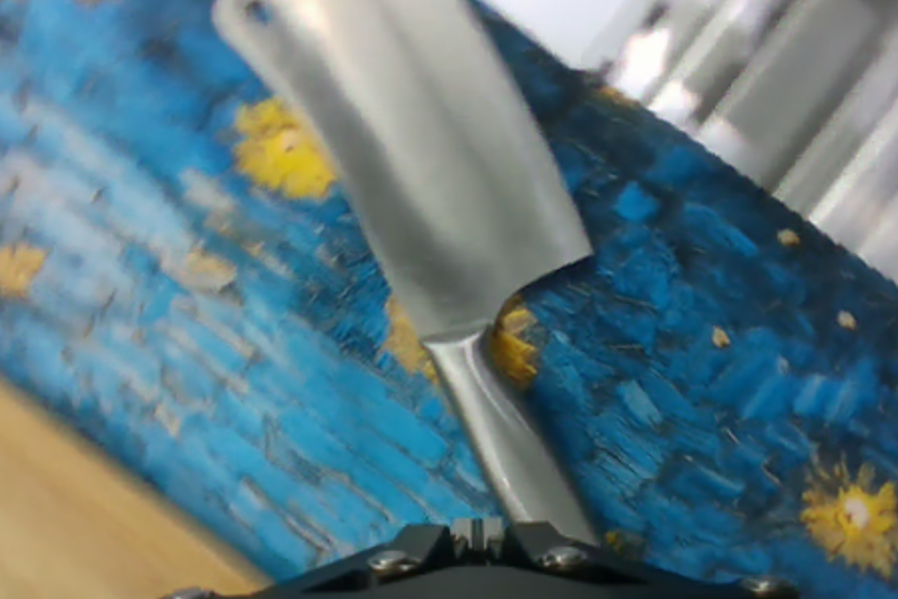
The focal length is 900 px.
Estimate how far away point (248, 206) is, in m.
0.367
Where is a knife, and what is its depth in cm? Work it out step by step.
Location: (344, 19)
Edge pixels: (385, 274), (557, 171)
Apparent size = sqrt((557 - 385)^2 + (274 - 171)^2) = 200 px
Real size: about 8.1 cm
Depth = focal length * real size / apparent size = 900 * 8.1 / 200 = 36.5 cm
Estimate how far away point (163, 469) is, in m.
0.372
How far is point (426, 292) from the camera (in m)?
0.367
